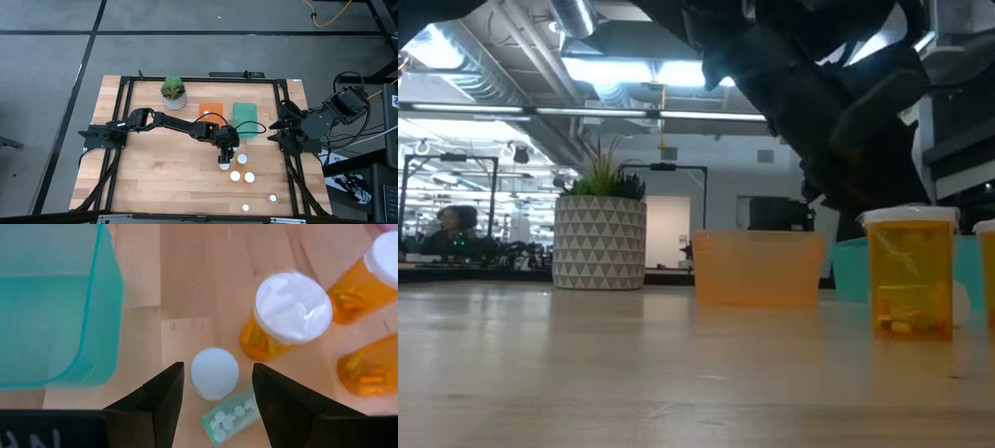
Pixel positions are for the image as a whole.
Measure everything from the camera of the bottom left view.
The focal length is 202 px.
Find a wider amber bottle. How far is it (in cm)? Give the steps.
Position in the image: (283, 317)
Edge pixels: (265, 280), (295, 344)
Size in pixels = sqrt((295 - 265)^2 + (344 - 280)^2) = 71 px
Real size: about 4.2 cm
Depth = focal length * real size / size in pixels = 202 * 4.2 / 71 = 11.9 cm
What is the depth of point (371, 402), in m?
0.162
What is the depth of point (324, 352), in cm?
17.6
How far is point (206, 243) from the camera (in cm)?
21.7
